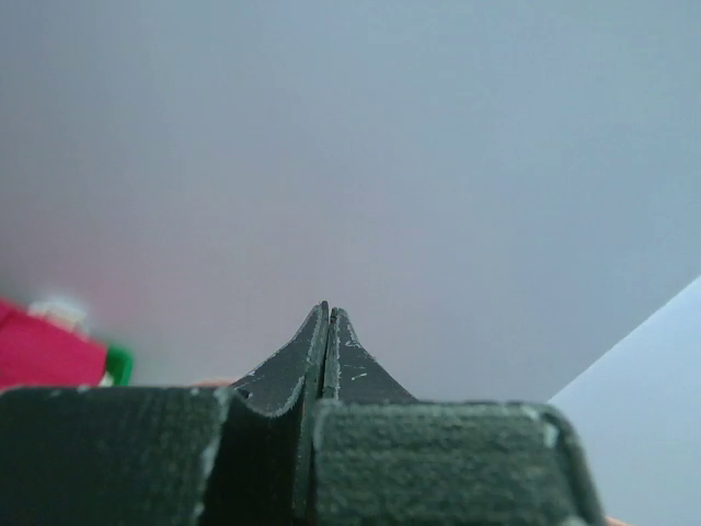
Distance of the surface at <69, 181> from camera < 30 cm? no
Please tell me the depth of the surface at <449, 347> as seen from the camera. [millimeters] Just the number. 801
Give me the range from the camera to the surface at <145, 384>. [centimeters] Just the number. 71.9
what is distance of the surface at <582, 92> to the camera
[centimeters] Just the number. 59.1
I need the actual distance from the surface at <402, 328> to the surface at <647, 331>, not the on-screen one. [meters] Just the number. 0.513
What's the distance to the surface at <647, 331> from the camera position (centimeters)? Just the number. 84.8
